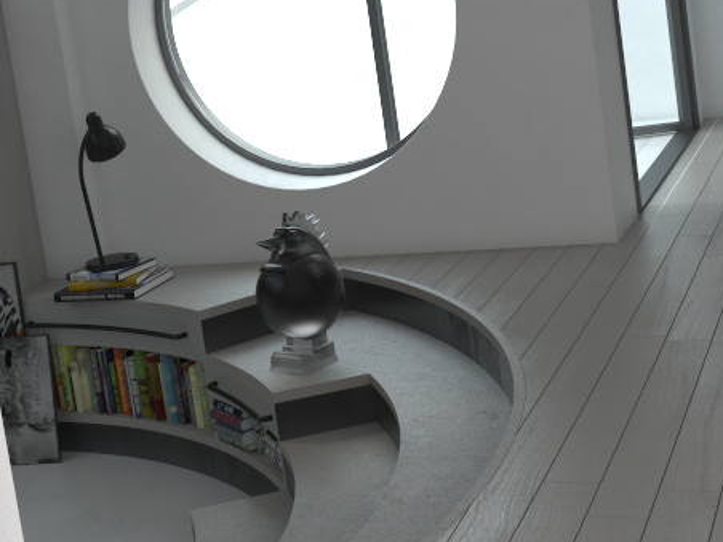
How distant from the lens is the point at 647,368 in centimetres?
412

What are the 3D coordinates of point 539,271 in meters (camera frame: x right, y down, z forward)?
(0.65, -0.01, 5.37)

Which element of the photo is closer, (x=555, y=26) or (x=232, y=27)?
(x=555, y=26)

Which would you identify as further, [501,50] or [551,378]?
[501,50]

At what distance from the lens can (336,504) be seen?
4.34m

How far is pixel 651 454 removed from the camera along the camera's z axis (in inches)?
138

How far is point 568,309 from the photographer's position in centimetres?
481

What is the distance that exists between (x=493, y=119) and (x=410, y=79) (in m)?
37.5

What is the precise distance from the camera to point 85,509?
5490 mm

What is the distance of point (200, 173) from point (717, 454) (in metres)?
3.21

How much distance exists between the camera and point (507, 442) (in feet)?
12.1

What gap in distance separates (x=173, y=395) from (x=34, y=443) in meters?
0.73

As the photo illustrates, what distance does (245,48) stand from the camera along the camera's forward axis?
86.0 feet

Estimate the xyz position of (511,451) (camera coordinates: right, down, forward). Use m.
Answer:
(0.36, 0.44, 3.62)

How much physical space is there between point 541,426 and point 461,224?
215 cm

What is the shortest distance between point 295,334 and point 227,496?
2.58 feet

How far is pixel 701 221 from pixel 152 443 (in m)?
2.38

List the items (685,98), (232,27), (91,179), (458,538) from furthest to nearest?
(232,27)
(685,98)
(91,179)
(458,538)

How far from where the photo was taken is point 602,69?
5.62 metres

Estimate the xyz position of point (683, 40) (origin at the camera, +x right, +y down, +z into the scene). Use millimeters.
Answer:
(1756, -1271, 7984)

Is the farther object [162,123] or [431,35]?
[431,35]

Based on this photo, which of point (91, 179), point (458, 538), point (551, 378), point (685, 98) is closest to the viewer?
point (458, 538)

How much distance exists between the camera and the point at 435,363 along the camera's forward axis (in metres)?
5.00
